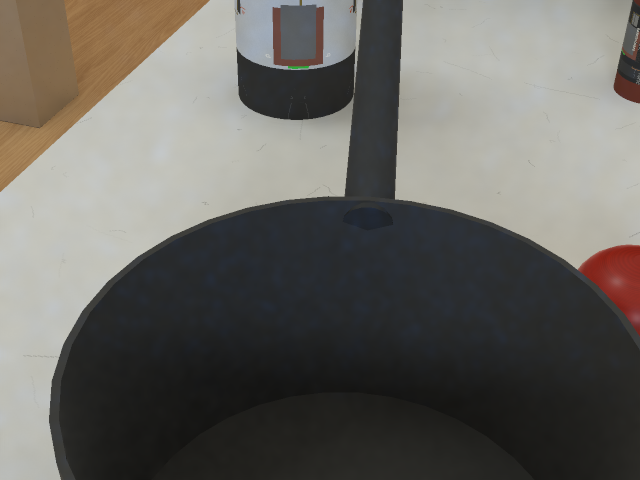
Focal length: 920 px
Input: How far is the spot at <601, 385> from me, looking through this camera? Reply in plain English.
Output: The camera is 34.6 cm from the spot at <601, 385>.
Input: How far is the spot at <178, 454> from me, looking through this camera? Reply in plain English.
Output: The camera is 41.7 cm from the spot at <178, 454>.
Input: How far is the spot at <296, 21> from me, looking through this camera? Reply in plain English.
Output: The camera is 62.6 cm from the spot at <296, 21>.
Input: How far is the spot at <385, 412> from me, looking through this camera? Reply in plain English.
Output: The camera is 43.9 cm from the spot at <385, 412>.
